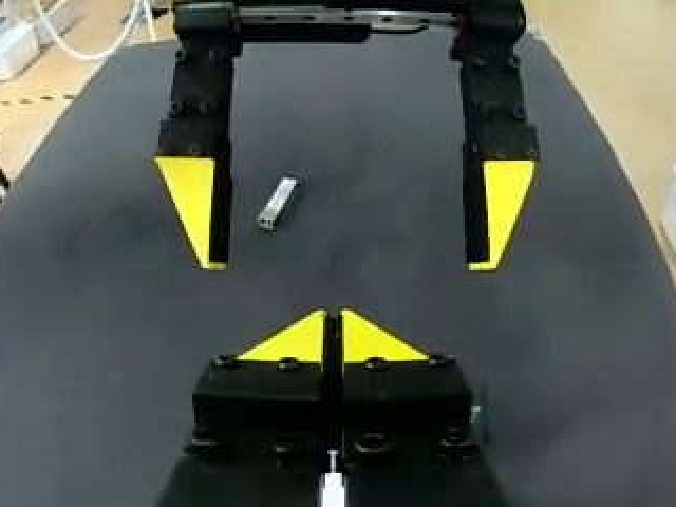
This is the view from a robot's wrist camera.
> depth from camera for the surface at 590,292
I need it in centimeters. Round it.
It's roughly 31 cm from the lens.
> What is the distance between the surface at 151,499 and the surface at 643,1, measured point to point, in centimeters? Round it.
Estimated: 341 cm.
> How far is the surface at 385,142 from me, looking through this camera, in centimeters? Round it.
That's 43 cm.
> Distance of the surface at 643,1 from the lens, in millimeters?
I'd estimate 2138 mm.
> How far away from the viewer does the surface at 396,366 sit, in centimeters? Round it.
I'd say 9 cm.
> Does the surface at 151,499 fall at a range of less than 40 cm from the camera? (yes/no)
yes
